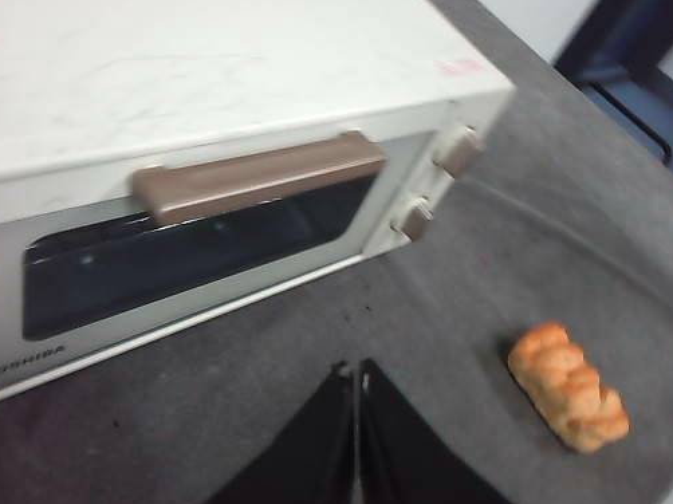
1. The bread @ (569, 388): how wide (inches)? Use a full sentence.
The breadth of the bread @ (569, 388) is about 2.3 inches.
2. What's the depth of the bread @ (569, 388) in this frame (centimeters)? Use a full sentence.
The bread @ (569, 388) sits 48.2 centimeters from the camera.
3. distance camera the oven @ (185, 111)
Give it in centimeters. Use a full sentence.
Seen from the camera, the oven @ (185, 111) lies at a depth of 27.8 centimeters.
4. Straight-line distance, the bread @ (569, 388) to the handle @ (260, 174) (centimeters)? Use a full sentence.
The straight-line distance between the bread @ (569, 388) and the handle @ (260, 174) is 32.6 centimeters.
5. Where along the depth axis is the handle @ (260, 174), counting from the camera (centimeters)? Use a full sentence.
The handle @ (260, 174) is at a depth of 28.4 centimeters.
